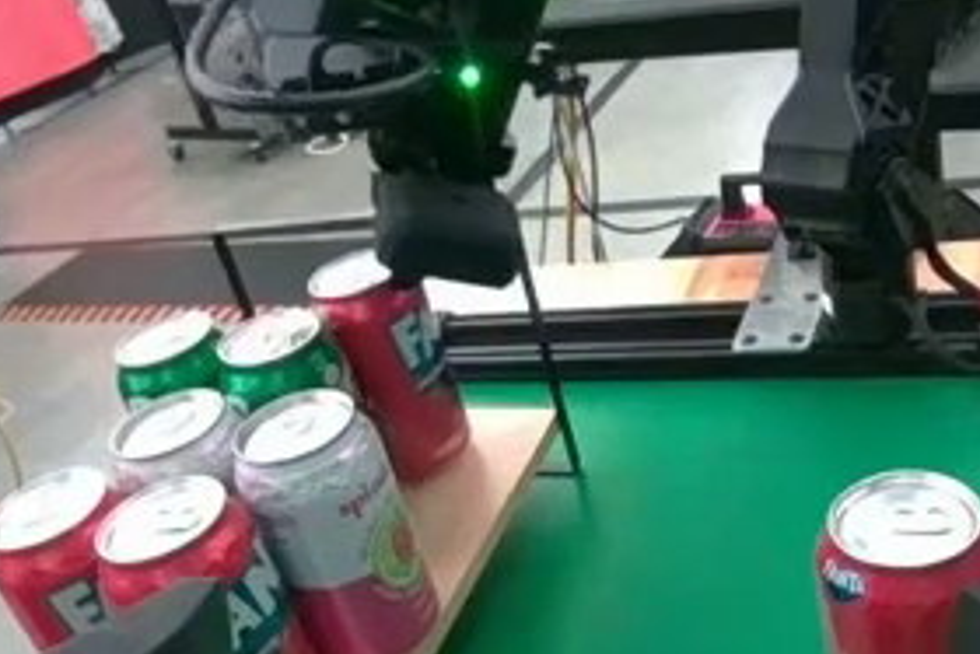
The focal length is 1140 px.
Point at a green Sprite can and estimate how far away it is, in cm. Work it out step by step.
Pixel: (166, 358)
Endpoints: (117, 370), (215, 345)
Span in the image = sqrt((215 - 117)^2 + (370 - 345)^2) = 101 px
True span ≈ 5.4 cm
Distance = focal length * true span / span in the image = 1140 * 5.4 / 101 = 61.0 cm
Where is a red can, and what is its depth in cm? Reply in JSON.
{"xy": [911, 543], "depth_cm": 39.7}
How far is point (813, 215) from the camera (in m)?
0.652
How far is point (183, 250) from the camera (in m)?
3.690
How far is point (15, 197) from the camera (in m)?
4.717
